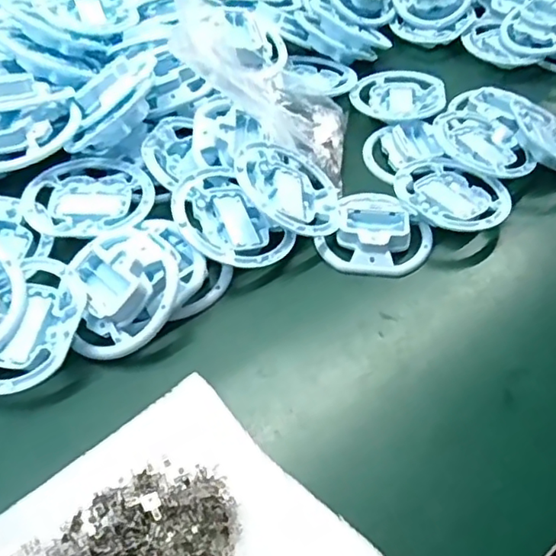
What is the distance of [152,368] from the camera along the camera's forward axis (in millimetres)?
441

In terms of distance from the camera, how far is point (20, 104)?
1.781ft

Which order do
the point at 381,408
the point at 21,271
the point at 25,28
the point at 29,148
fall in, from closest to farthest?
the point at 381,408 < the point at 21,271 < the point at 29,148 < the point at 25,28

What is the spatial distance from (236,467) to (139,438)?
7.0 cm

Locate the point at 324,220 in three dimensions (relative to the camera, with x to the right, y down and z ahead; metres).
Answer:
(0.043, -0.051, 0.515)

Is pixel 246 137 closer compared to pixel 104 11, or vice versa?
pixel 246 137

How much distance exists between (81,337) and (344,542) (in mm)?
249

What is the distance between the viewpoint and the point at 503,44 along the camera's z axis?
718 millimetres

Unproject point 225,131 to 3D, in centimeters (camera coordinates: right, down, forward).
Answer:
(-4.6, -13.2, 53.7)

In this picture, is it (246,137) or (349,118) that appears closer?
(246,137)

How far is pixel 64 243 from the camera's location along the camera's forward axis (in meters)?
0.502

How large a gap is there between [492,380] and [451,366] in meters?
0.032

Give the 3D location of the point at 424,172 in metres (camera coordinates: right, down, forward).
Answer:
(0.146, -0.104, 0.561)

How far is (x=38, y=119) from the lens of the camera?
537 mm

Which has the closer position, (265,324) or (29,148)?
(265,324)

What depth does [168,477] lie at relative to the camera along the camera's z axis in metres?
0.356

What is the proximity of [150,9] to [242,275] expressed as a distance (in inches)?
14.24

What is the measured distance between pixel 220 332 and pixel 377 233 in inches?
6.38

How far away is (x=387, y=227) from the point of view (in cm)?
49.8

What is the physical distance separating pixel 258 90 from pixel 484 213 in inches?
9.86

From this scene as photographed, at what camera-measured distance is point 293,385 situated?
0.414m

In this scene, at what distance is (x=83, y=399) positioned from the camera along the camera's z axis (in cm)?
42.8

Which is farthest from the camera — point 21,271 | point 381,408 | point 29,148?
point 29,148
